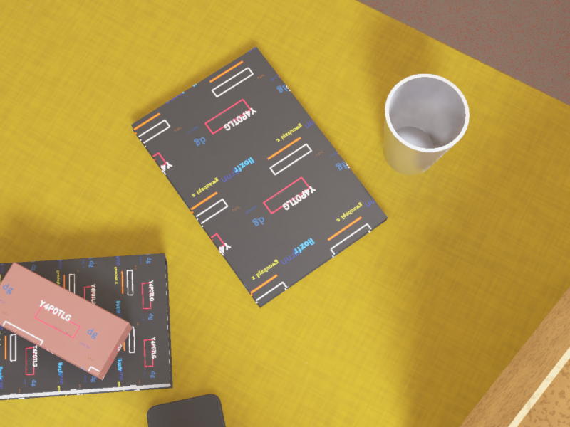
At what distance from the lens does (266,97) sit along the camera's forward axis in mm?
962

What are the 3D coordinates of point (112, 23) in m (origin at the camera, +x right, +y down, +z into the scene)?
(-0.177, -0.196, 0.992)

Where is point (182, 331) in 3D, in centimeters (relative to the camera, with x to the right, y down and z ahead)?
(-9.6, 11.0, 90.2)

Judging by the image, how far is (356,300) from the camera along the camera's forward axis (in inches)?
36.15

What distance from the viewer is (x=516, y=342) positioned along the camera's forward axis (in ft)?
2.996

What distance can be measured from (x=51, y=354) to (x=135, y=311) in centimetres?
8.2

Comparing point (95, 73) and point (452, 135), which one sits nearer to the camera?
point (452, 135)

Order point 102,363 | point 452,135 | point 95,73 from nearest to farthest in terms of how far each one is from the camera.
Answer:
point 102,363, point 452,135, point 95,73

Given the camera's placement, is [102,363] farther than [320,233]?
No

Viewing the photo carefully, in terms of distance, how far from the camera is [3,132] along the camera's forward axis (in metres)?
0.952

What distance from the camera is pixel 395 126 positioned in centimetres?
95.8

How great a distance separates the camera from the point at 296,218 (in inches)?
36.49

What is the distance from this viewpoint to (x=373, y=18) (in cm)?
100.6

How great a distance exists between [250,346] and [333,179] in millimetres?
181

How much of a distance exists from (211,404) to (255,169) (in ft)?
0.753

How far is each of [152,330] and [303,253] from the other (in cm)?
16.0

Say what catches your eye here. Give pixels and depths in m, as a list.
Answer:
- book (258, 176): 0.938 m
- box (60, 321): 0.835 m

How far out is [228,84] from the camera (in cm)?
96.4
